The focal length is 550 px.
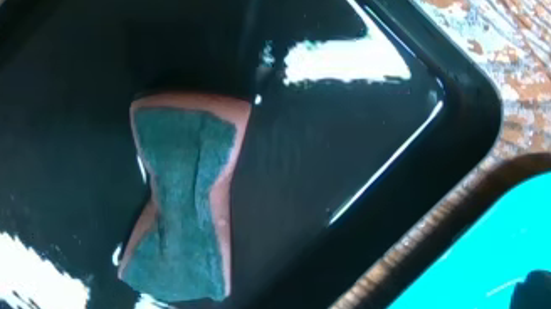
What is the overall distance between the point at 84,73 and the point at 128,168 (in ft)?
0.163

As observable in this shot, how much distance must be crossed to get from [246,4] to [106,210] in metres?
0.119

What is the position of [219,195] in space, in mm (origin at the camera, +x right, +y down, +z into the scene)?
(-25, 18, 243)

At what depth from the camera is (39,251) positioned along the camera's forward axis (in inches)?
10.52

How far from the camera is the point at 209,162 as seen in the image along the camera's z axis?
0.753ft

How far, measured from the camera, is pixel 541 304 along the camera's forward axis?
0.303ft

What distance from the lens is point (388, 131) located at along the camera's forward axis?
26.8 centimetres

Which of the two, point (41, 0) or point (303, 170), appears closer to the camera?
point (41, 0)

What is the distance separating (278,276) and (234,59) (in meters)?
0.114

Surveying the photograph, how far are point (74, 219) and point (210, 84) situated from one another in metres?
0.094

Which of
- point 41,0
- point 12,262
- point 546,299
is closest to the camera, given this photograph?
point 546,299

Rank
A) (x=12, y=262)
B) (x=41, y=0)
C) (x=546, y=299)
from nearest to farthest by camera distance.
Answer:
(x=546, y=299)
(x=41, y=0)
(x=12, y=262)

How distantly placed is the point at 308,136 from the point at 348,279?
75 mm

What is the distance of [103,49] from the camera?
24.0 centimetres

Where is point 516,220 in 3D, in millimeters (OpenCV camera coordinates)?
(123, 33, 288)

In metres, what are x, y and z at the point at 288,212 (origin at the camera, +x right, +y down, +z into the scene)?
(0.006, 0.028, 0.276)

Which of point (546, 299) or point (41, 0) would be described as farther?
point (41, 0)

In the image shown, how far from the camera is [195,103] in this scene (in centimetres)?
22.8

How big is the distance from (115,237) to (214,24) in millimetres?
115

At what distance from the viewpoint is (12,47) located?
0.770 ft

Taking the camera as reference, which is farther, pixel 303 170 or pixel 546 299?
pixel 303 170

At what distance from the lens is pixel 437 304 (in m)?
0.299

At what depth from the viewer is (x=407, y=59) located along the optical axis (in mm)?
257
